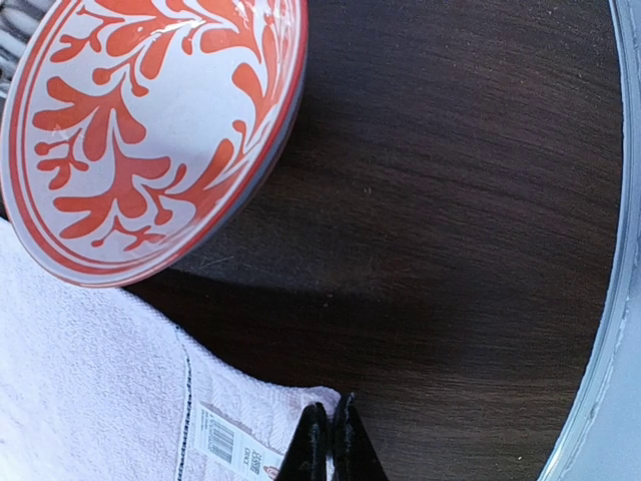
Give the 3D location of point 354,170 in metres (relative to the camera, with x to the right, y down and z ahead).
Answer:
(0.010, -0.024, 0.119)

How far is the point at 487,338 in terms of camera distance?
11.2 centimetres

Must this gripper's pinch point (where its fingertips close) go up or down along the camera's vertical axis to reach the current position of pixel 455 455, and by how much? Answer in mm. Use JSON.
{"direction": "down", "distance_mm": 35}

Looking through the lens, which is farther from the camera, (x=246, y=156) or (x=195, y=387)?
(x=195, y=387)

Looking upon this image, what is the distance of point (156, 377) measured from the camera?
0.127 metres

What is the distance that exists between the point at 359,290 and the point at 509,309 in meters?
0.057

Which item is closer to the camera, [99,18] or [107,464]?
[99,18]

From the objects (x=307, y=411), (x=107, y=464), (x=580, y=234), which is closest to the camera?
(x=307, y=411)

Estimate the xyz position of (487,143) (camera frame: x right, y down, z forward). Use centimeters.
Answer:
(5.9, -3.5, 11.2)

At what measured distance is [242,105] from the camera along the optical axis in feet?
0.352

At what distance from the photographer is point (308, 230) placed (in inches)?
4.80

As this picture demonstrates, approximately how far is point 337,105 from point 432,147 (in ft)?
0.125

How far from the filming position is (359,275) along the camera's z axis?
0.119 metres

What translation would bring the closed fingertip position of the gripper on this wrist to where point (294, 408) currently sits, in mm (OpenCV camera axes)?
(-13, 6, 19)

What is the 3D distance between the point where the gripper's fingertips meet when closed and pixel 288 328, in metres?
0.041

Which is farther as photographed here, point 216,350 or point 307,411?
point 216,350

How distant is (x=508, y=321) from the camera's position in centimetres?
11.1

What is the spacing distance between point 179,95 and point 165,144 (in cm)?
2.0

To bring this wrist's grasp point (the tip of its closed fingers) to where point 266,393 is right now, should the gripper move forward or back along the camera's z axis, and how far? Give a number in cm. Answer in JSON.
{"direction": "forward", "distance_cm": 2.4}

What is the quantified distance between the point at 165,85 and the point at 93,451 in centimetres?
19.8

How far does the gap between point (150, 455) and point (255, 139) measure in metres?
0.156

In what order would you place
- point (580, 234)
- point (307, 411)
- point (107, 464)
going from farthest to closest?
point (107, 464) > point (580, 234) > point (307, 411)

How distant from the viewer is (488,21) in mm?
110

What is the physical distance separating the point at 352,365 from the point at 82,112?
0.144m

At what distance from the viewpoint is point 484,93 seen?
0.366 ft

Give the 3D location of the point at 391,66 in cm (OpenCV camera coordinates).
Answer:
(2.5, -6.5, 11.7)

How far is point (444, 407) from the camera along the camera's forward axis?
0.376 ft
